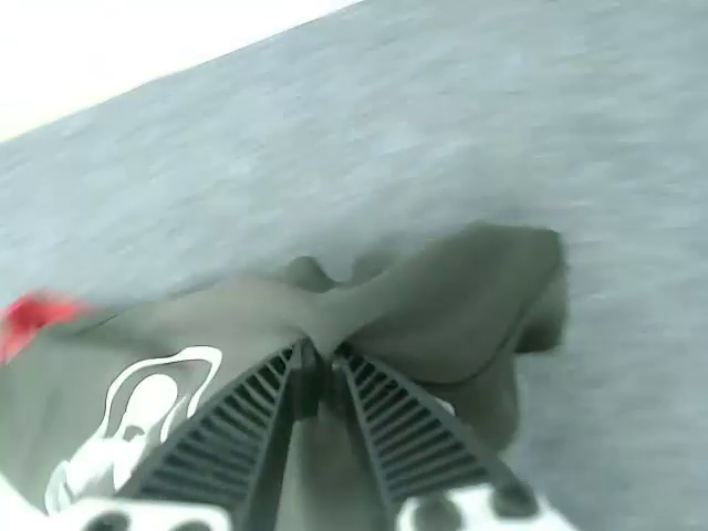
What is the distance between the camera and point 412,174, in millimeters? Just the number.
356
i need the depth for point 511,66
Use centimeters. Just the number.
37.1
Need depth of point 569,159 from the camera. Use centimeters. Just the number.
33.9
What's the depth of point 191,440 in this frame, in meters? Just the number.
0.092
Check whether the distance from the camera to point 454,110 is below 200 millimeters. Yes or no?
No.
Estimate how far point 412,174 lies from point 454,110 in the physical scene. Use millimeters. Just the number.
60
